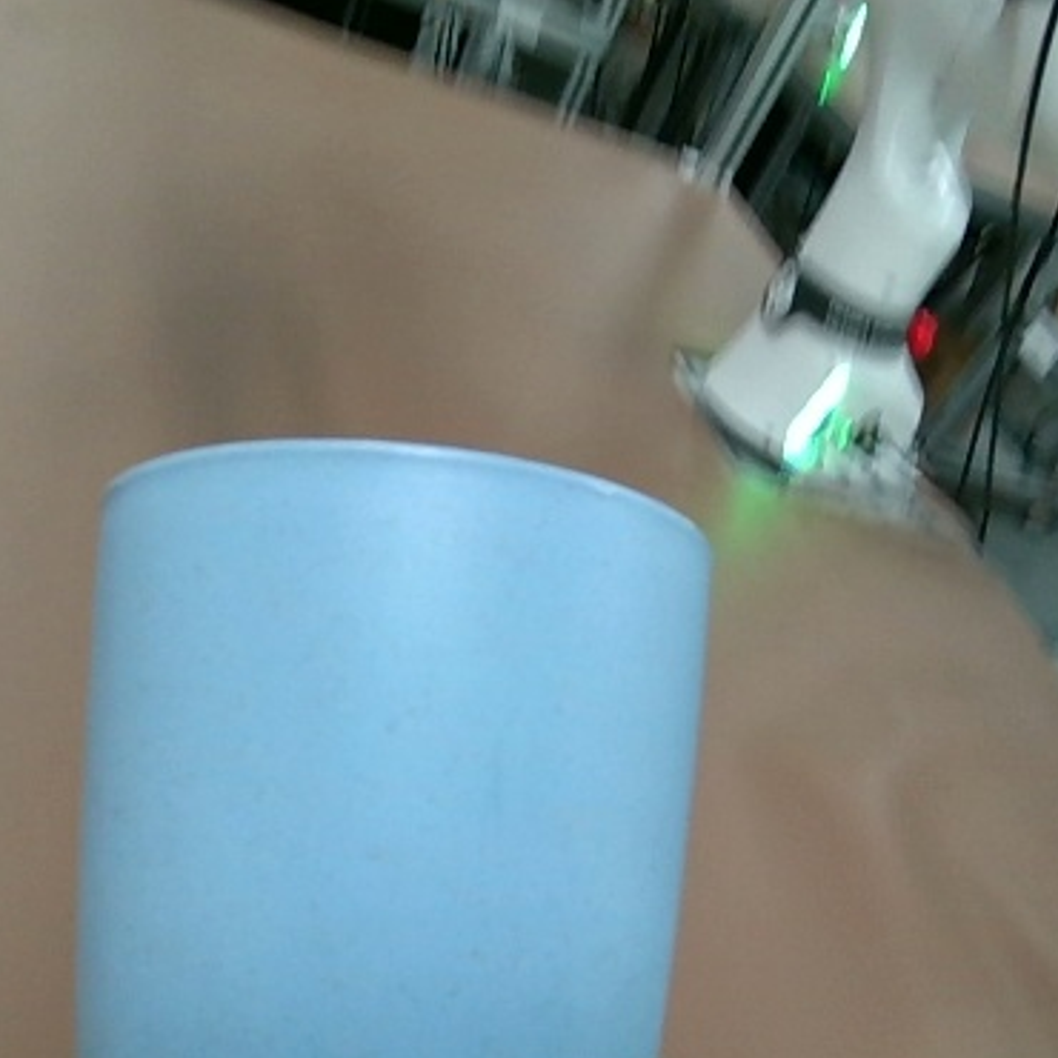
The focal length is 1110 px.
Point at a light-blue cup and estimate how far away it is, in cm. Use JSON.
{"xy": [398, 673], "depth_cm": 12.5}
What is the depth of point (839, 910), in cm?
62.8
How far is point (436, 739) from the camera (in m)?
0.126
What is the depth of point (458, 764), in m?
0.126
